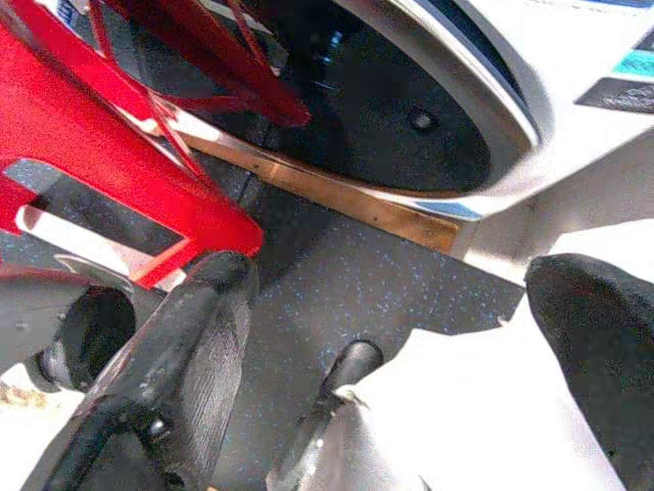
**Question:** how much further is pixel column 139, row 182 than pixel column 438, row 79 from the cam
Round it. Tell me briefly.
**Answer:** Approximately 19 cm.

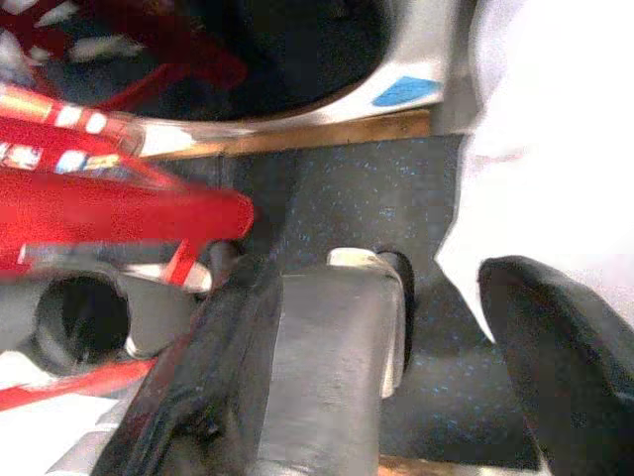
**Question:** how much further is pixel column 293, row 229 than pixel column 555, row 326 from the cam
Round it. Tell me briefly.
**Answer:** Approximately 58 cm.

